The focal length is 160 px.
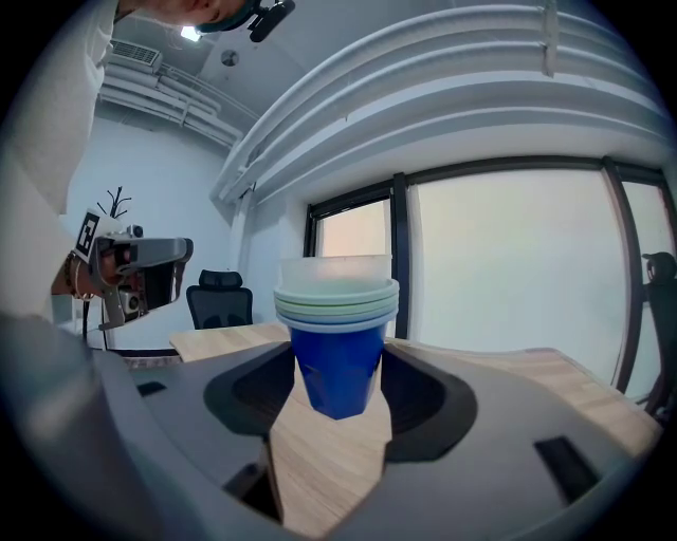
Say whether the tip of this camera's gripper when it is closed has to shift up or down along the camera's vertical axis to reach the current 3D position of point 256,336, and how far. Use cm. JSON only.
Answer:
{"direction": "down", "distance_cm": 28.3}

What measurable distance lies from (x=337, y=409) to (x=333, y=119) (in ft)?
3.955

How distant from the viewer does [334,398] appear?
0.075m

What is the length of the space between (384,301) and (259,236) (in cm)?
185.1

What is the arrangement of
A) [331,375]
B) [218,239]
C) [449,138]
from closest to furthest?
[331,375], [449,138], [218,239]

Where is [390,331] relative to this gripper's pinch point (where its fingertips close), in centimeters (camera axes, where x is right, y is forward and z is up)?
(35.1, 89.6, -41.3)

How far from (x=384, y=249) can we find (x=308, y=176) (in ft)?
2.922

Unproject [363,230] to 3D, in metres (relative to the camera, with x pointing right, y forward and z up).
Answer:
(0.187, 1.260, 0.261)

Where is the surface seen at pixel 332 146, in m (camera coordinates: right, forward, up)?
(-0.059, 1.057, 0.898)

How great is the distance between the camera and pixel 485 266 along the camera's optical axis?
73.5 cm

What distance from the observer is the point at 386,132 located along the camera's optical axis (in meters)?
0.846

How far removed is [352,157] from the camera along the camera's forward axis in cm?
98.5

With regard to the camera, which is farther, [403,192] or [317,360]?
[403,192]

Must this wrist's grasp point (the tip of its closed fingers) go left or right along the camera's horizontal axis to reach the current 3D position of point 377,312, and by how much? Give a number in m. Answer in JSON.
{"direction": "right", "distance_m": 0.023}

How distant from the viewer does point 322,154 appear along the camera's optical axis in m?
1.147

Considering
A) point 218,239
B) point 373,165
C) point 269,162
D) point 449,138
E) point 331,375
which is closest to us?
point 331,375

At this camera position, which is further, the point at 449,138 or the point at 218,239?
the point at 218,239

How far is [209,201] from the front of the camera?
162.3 cm

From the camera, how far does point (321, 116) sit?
2.523 ft

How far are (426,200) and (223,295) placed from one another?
5.476 ft

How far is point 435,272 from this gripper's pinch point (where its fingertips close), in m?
1.011

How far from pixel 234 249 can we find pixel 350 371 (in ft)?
6.114

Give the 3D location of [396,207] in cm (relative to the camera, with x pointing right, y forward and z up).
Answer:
(38.3, 102.1, 38.0)

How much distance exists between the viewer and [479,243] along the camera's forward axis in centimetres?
76.3

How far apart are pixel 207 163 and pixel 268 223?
1366 mm

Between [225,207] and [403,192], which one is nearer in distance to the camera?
[403,192]

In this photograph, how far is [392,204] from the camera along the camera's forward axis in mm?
1064
